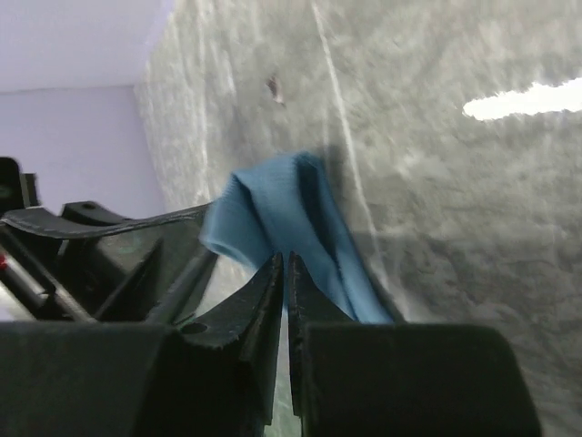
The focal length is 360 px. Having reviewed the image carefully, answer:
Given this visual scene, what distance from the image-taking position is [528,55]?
2.93 inches

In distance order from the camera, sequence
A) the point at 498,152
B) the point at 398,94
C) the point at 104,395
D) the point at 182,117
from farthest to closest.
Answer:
the point at 182,117
the point at 398,94
the point at 498,152
the point at 104,395

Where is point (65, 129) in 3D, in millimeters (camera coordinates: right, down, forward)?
(-390, -146, 592)

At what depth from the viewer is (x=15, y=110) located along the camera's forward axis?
55.8 cm

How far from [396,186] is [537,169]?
4.5 cm

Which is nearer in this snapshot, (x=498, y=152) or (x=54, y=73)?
(x=498, y=152)

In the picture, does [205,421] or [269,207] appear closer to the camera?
[205,421]

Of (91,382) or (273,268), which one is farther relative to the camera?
(273,268)

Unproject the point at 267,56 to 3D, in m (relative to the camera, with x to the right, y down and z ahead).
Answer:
(-0.015, -0.077, 0.171)

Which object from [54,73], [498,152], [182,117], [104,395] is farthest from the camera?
[54,73]

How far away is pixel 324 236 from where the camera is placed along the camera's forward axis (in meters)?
0.157

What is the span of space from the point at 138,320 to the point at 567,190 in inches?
7.21

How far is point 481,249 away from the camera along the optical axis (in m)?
0.097

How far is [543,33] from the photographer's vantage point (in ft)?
0.233

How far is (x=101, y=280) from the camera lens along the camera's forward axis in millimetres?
186

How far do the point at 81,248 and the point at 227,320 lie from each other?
0.144 m

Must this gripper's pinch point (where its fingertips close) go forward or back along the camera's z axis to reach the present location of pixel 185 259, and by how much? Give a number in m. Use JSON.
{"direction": "forward", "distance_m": 0.022}

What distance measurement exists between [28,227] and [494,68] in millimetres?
212

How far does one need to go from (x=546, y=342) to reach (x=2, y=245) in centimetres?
22.9

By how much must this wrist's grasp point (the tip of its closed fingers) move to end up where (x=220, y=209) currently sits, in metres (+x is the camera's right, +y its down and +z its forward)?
(-0.028, -0.021, 0.004)

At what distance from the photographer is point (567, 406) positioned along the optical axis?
8.8 centimetres

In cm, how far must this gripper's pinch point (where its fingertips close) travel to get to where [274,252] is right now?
1.3

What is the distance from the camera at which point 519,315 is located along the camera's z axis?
0.093 m

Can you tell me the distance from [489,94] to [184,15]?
0.821 feet

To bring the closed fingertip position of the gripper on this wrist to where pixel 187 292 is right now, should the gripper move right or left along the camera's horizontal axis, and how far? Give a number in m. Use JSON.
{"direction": "left", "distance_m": 0.048}

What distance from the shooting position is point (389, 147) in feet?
0.385

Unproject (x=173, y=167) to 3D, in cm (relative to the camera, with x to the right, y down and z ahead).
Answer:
(-16.3, -6.3, 46.4)
